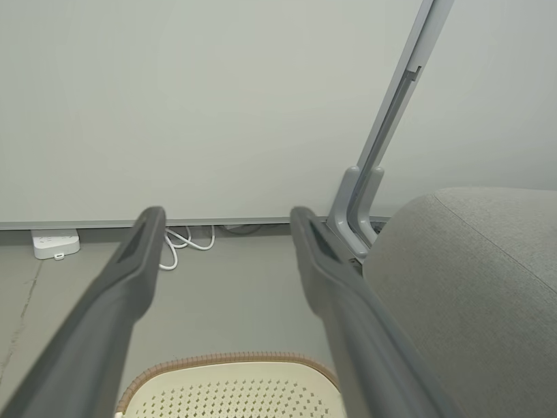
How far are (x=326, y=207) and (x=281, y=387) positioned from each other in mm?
539

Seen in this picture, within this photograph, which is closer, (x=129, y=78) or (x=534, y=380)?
(x=534, y=380)

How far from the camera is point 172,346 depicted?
607 mm

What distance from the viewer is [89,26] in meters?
0.50

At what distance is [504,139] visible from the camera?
3.403 ft

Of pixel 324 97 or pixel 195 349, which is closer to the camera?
pixel 195 349

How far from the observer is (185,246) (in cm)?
83.4

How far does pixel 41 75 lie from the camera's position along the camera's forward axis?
0.51 m

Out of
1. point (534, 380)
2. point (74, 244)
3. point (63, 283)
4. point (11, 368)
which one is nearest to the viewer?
point (534, 380)

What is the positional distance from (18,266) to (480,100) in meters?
1.19

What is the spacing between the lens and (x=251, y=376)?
0.48 metres

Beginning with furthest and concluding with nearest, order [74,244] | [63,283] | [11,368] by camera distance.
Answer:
[74,244] → [63,283] → [11,368]

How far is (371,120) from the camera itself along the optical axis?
83.0 cm

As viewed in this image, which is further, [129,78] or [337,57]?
[337,57]

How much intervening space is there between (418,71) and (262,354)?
70.4 centimetres

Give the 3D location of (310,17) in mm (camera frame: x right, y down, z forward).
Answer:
(63, -368, 630)

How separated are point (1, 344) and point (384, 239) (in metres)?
0.72

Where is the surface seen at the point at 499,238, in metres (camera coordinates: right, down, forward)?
(0.319, 0.042, 0.516)

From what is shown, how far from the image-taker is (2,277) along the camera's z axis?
61.6 centimetres

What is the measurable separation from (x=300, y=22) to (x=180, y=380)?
640mm

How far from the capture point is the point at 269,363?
47.3 cm

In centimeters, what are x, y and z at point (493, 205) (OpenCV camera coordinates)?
(35.2, -0.6, 58.1)

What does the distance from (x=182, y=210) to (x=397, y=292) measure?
0.49 meters
